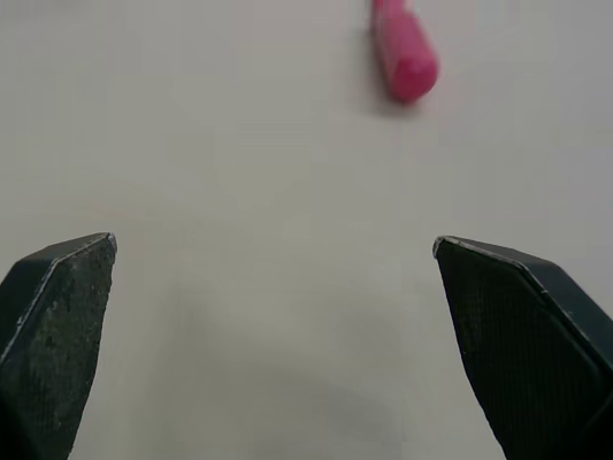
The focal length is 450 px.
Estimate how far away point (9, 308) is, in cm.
6.1
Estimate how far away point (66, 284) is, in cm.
7.1
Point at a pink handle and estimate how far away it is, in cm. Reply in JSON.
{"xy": [408, 60], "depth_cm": 19.3}
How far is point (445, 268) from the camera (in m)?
0.093
